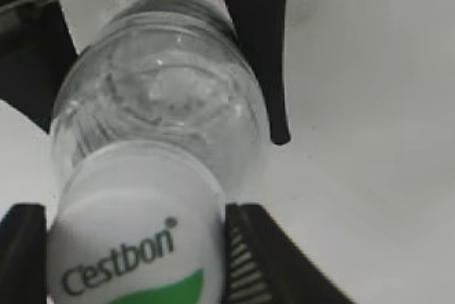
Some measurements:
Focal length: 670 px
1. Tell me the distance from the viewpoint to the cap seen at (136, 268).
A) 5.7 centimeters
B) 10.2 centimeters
B
